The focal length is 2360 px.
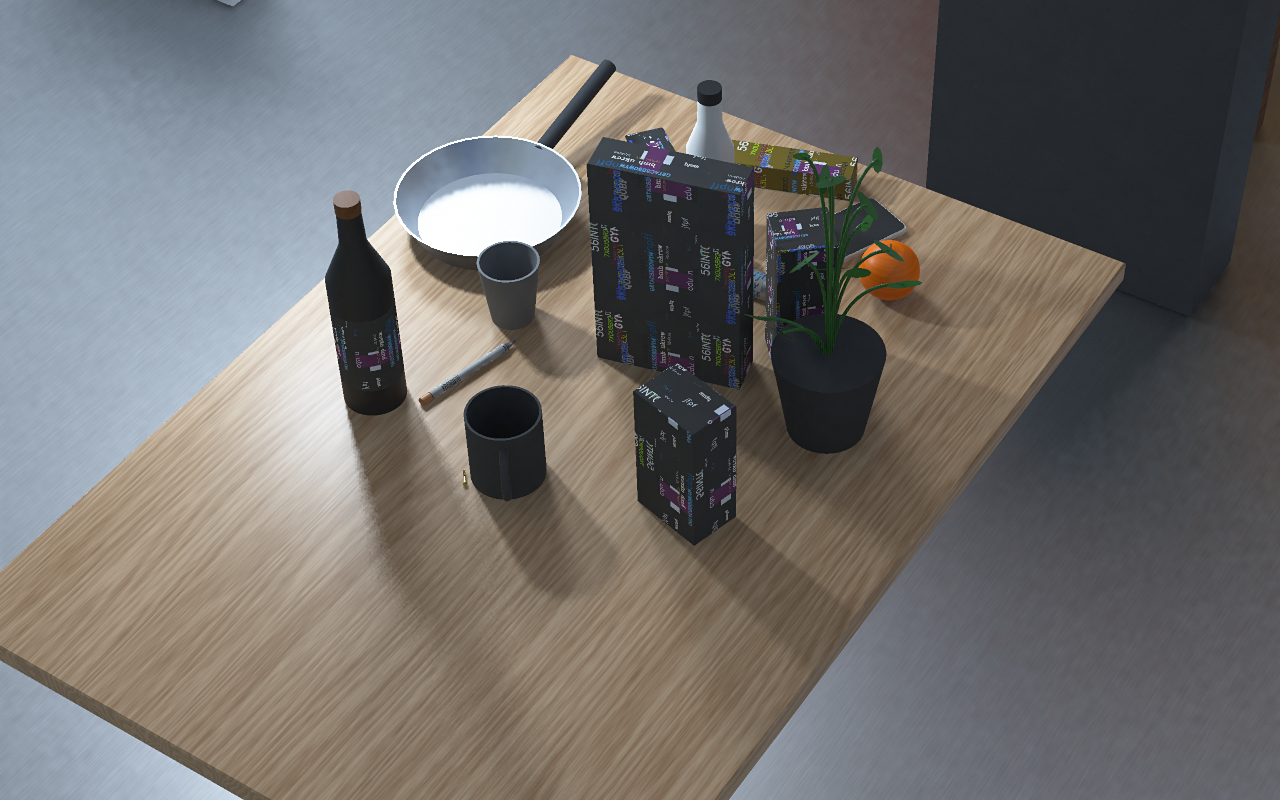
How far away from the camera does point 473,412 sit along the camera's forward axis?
2685 mm

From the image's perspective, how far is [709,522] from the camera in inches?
103.52

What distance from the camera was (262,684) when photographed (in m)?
2.511

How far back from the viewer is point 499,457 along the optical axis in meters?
2.644

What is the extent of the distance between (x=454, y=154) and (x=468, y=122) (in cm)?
154.5

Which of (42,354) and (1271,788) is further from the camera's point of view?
(42,354)

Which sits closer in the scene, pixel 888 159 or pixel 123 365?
pixel 123 365

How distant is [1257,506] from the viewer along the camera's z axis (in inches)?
151.09

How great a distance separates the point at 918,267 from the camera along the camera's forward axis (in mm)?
2886

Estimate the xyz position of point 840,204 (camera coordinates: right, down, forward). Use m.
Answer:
(0.259, -0.252, 3.047)

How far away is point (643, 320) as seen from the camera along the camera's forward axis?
278.4 centimetres

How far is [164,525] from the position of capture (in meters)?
2.679

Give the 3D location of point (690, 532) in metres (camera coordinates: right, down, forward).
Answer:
(0.056, 0.147, 2.624)

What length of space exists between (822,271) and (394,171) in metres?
1.949

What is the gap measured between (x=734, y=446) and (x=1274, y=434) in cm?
167.3

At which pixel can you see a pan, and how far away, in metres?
(494, 189), 3.082 metres

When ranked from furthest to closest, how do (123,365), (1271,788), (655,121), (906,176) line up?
(906,176)
(123,365)
(1271,788)
(655,121)

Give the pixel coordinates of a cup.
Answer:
(510, 282)

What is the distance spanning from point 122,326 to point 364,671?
186.5 cm
